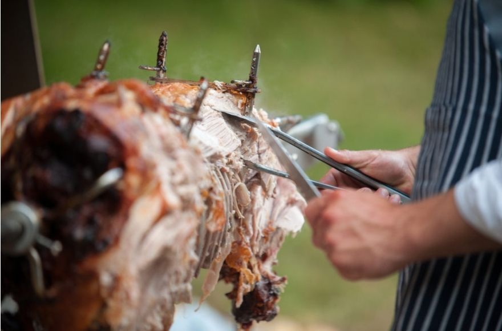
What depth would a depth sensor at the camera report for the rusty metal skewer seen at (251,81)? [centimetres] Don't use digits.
Ninety-six centimetres
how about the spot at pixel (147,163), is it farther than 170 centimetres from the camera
No
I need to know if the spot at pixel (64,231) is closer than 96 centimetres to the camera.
Yes
